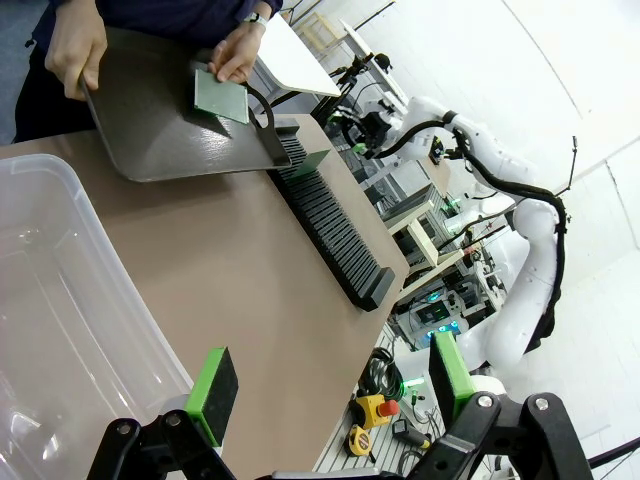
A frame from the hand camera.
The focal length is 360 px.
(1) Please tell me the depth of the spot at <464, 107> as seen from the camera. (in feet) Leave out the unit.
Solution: 10.4
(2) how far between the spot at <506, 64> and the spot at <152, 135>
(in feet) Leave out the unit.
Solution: 11.7
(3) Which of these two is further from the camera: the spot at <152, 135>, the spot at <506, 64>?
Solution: spot at <506, 64>
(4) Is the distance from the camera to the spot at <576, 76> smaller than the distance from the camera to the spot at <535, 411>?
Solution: No
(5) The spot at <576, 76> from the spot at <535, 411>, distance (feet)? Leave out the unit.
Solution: 12.9
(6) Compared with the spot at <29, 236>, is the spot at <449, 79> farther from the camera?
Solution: Yes
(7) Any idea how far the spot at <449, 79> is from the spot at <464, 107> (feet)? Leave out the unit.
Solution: 1.0
